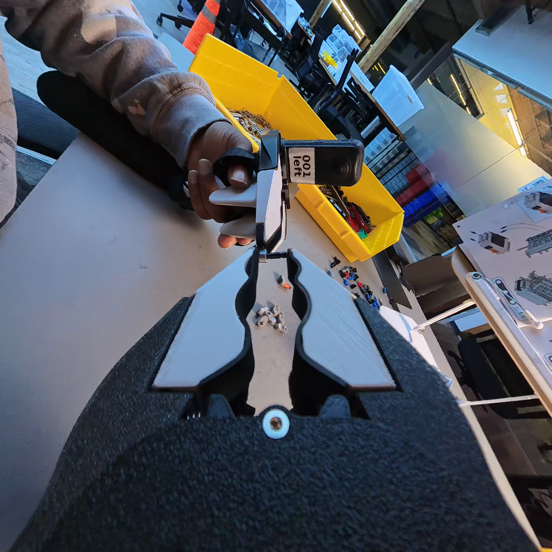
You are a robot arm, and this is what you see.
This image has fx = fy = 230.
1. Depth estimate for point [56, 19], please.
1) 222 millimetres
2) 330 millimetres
1)
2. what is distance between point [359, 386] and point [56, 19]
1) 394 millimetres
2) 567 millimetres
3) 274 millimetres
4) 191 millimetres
1)
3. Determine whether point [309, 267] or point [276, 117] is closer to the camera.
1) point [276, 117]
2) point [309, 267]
2)
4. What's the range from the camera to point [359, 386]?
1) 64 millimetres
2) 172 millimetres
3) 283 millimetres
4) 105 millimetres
1)
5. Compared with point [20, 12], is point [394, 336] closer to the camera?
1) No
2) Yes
2)
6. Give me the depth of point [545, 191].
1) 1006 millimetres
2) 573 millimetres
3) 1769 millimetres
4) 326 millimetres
4)
